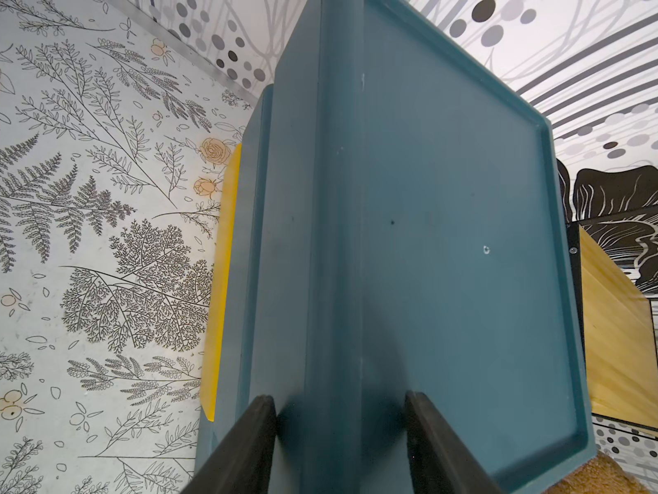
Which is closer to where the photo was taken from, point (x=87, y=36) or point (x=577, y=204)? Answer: point (x=87, y=36)
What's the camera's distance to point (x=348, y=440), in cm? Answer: 7.5
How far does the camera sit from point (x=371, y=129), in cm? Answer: 11.1
